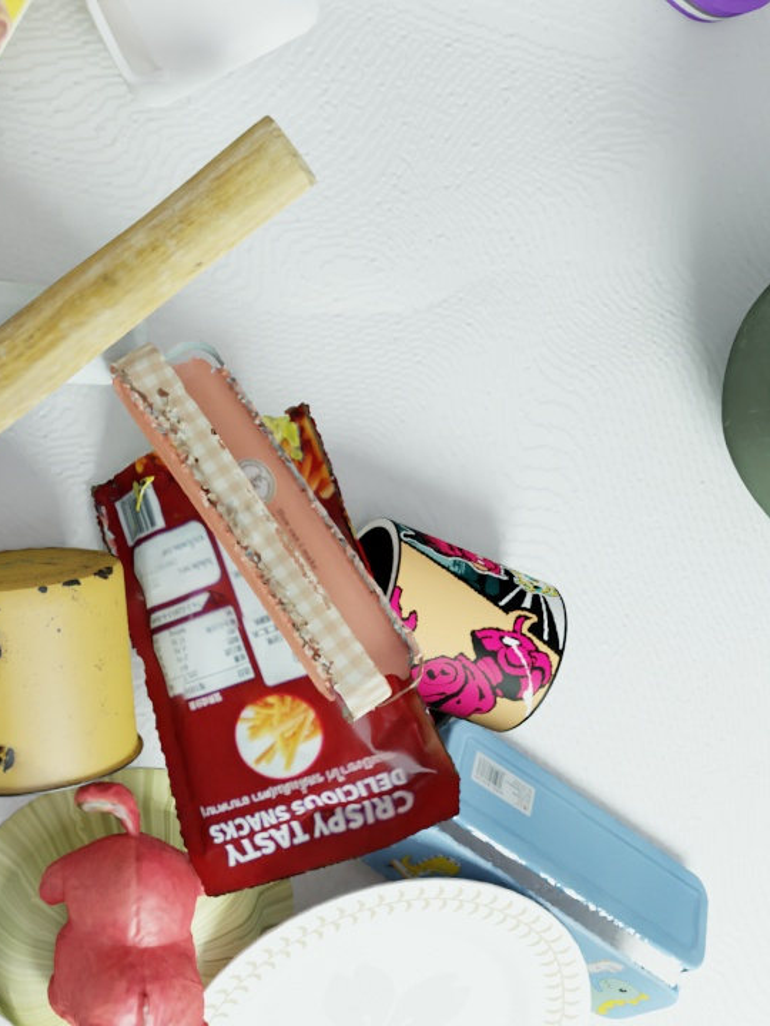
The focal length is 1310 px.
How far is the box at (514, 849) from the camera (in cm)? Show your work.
Edge pixels: (413, 835), (674, 1004)
Real size ~ 17.5 cm
Size in pixels = sqrt((674 - 413)**2 + (1004 - 835)**2) = 311 px
Distance = focal length * real size / size in pixels = 1310 * 17.5 / 311 = 73.7 cm
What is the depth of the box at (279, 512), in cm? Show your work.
Edge pixels: (146, 346), (390, 700)
Real size ~ 18.4 cm
Size in pixels = sqrt((390 - 146)**2 + (700 - 346)**2) = 430 px
Distance = focal length * real size / size in pixels = 1310 * 18.4 / 430 = 56.1 cm
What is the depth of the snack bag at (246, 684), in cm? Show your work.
Edge pixels: (152, 455), (290, 878)
Real size ~ 20.7 cm
Size in pixels = sqrt((290 - 152)**2 + (878 - 455)**2) = 445 px
Distance = focal length * real size / size in pixels = 1310 * 20.7 / 445 = 60.9 cm
